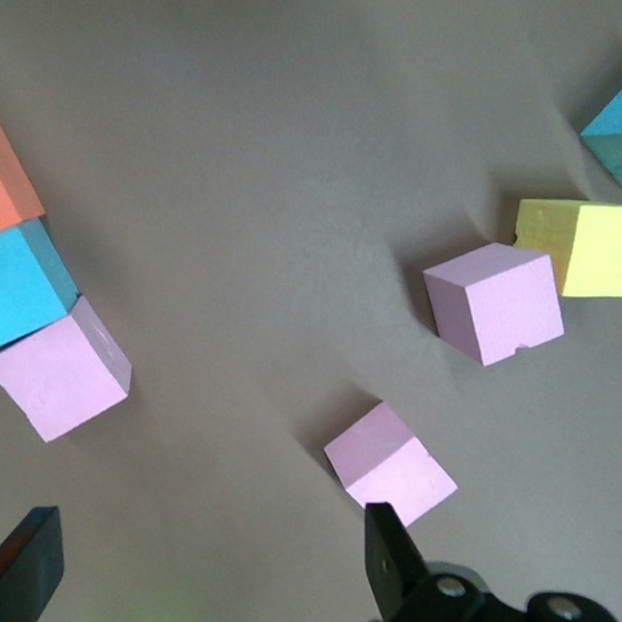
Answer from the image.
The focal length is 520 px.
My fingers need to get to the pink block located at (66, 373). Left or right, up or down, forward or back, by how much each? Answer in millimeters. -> left by 97 millimeters, then up by 12 millimeters, then forward by 149 millimeters
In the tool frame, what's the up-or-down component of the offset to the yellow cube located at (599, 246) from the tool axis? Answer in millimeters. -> up by 89 millimeters
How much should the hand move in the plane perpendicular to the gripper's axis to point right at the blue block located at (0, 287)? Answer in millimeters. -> left by 129 millimeters, then up by 64 millimeters
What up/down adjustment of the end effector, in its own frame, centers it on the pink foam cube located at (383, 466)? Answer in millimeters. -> down by 63 millimeters
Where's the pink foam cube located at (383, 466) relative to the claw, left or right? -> right
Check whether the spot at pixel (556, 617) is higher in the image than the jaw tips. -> no
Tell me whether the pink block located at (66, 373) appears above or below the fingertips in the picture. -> above
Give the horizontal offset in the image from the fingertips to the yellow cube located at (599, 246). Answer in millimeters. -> right by 240 millimeters
